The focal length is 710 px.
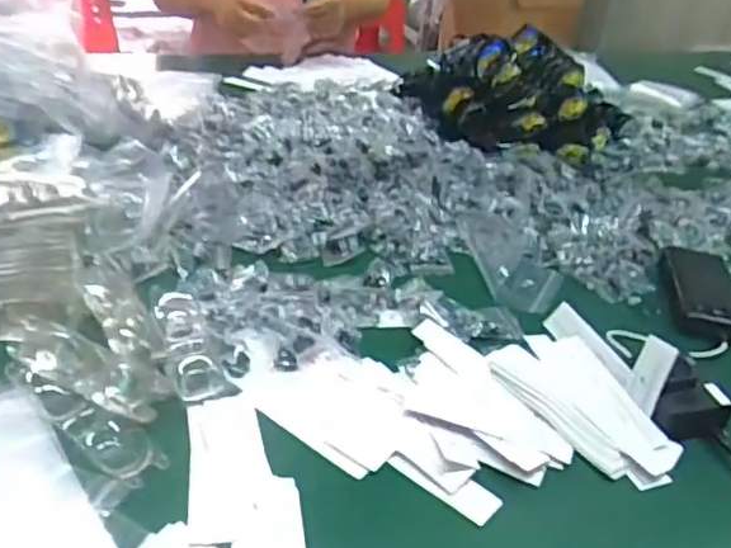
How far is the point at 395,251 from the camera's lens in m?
0.83

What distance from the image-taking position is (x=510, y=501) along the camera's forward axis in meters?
0.55

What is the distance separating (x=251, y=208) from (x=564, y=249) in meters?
0.39

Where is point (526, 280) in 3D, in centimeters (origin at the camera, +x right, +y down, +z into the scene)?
(18.6, 0.8, 81.8)

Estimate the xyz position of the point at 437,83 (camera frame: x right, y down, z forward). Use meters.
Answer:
(0.122, -0.325, 1.201)

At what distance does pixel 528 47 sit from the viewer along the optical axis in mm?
1196

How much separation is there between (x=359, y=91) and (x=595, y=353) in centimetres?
71.9

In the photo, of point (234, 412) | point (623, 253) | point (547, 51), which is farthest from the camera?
point (547, 51)

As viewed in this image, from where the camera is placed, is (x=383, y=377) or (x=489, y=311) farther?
(x=489, y=311)

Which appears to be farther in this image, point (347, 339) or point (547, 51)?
point (547, 51)

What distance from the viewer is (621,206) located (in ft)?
3.15

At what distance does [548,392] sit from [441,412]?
0.11 meters

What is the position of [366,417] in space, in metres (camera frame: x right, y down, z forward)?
(0.001, 0.122, 0.597)

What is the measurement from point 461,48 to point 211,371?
829 millimetres

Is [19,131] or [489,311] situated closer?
[489,311]

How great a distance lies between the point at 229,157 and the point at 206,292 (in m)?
0.31

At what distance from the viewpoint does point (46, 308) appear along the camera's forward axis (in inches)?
24.83

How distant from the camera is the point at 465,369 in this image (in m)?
0.66

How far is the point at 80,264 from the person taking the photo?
0.71 m

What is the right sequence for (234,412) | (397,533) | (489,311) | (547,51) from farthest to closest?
(547,51), (489,311), (234,412), (397,533)

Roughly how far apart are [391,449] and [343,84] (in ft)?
2.88

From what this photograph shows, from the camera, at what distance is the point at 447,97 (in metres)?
1.18

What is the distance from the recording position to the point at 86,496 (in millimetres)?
496
